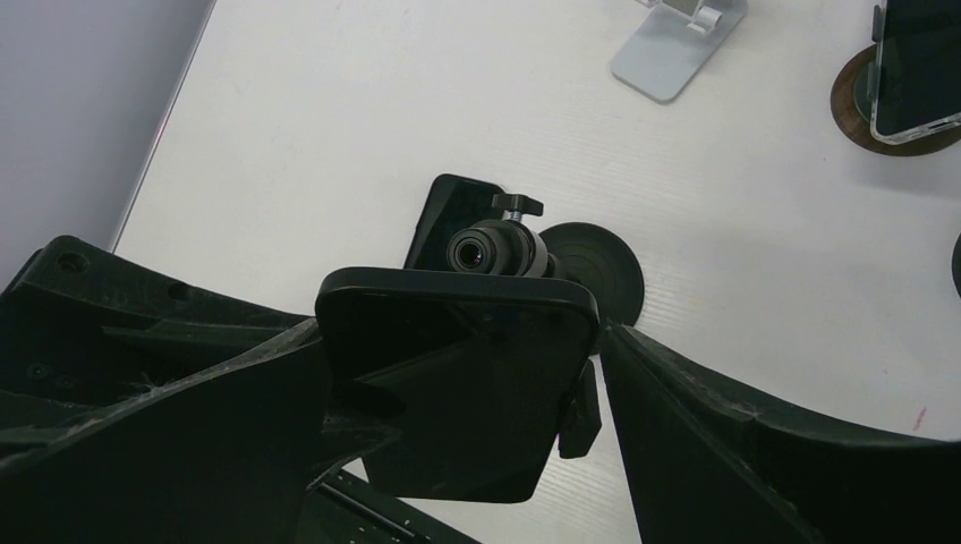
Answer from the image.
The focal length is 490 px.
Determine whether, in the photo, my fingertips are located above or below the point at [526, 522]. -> Above
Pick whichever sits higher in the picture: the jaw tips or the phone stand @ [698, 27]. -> The phone stand @ [698, 27]
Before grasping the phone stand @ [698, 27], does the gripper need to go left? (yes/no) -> No
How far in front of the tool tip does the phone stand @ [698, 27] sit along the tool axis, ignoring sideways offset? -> Roughly 0.293 m
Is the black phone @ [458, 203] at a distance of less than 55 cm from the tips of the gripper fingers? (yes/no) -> Yes
